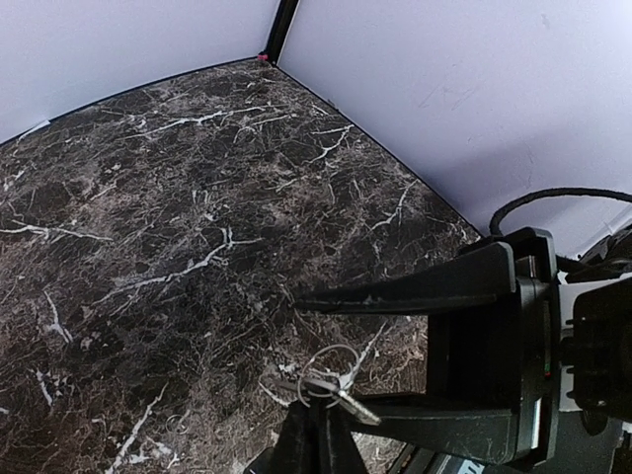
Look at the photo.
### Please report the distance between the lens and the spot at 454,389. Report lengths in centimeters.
Approximately 13.2 centimeters.

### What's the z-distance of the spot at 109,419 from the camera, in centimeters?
Approximately 26.0 centimeters.

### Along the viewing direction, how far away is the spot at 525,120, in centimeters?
Approximately 50.4 centimeters.

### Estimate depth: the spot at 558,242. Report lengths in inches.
Approximately 22.0 inches.

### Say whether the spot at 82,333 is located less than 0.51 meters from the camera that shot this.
Yes.

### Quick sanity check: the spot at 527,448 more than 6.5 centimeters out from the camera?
Yes.

